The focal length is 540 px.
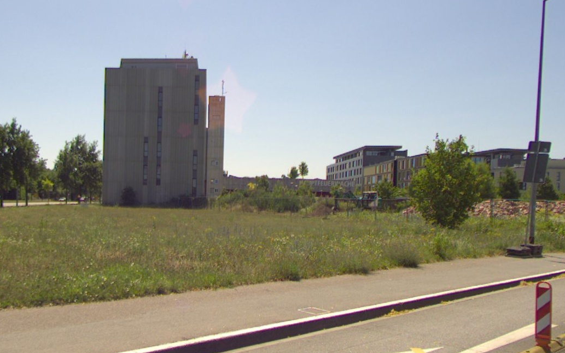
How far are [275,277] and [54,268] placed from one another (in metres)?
4.12

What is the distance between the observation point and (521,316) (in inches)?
338

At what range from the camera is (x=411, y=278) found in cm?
1134

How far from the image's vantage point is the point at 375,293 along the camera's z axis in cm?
932

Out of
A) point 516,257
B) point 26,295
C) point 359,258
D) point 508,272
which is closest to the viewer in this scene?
point 26,295

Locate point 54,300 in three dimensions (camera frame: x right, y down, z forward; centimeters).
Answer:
(-303, 159, 677)

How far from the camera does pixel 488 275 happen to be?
12547mm

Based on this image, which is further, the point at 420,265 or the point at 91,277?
the point at 420,265

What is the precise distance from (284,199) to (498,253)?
58605 mm

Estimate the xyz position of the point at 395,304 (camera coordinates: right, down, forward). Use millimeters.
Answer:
(1684, 1887, 8647)

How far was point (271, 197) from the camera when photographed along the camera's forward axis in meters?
76.2

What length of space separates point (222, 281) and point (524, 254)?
1199cm

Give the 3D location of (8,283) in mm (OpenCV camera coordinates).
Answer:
(-3740, 1404, 6867)

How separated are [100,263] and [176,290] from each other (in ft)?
6.30

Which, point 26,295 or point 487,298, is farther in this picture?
point 487,298

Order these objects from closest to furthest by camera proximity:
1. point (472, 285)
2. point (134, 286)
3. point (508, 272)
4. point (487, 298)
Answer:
point (134, 286), point (487, 298), point (472, 285), point (508, 272)

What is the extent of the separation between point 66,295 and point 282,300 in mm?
3155

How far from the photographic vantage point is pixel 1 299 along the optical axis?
644 cm

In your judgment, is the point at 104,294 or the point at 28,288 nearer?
the point at 28,288

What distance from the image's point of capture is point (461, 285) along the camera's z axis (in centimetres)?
1079

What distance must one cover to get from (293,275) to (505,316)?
3.49 meters

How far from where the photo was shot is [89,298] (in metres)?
7.07

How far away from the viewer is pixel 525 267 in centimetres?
1451
